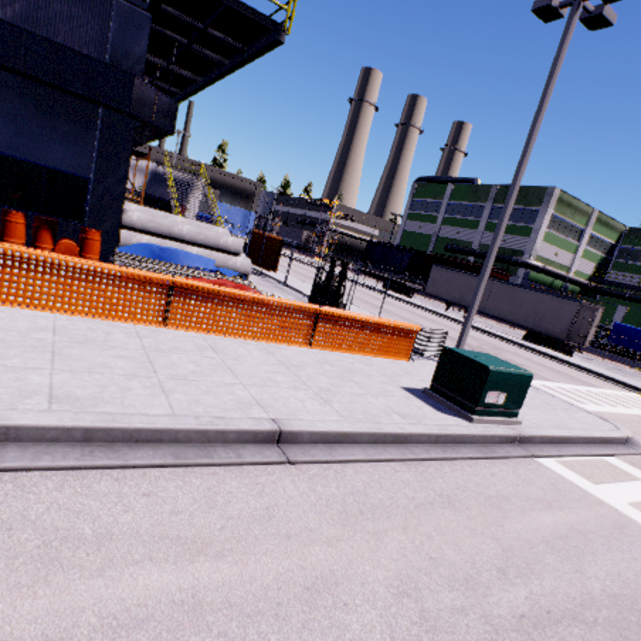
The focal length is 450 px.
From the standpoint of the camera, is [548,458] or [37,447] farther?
[548,458]

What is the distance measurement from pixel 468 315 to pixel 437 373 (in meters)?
4.61

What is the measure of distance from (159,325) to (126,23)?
10441 millimetres

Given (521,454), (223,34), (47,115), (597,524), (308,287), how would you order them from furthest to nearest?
(308,287) → (223,34) → (47,115) → (521,454) → (597,524)

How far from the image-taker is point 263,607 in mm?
3188

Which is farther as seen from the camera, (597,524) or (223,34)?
(223,34)

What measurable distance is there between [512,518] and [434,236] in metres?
61.8

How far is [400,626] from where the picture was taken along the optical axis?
3.29 m

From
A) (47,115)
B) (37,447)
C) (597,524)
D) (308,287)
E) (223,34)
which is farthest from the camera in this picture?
(308,287)

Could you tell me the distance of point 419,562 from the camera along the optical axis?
4.13 metres

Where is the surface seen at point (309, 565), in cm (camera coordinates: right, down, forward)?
(-9, 214, 375)

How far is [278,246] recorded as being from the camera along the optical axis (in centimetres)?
2520

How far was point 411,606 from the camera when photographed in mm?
3532

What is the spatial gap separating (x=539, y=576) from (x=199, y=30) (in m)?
17.1

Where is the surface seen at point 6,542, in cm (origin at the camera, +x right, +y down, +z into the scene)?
(-227, 163, 329)

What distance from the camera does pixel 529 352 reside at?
26.1m

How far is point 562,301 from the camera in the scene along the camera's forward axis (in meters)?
29.4

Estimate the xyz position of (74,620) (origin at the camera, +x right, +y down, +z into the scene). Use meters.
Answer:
(-1.55, 1.90, 2.77)

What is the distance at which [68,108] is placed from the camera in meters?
14.6

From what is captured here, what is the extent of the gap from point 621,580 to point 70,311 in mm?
9203

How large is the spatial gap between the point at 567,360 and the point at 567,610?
23566 millimetres

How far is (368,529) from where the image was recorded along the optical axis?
14.7ft
